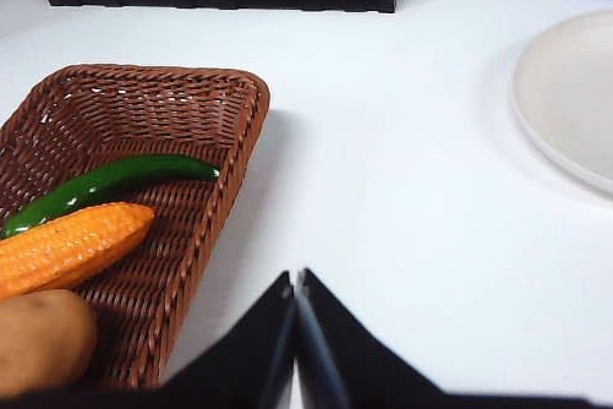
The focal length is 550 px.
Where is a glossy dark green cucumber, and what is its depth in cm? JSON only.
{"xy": [105, 189], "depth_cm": 39.2}
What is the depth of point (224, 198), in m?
0.338
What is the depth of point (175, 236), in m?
0.393
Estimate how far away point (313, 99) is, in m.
0.491
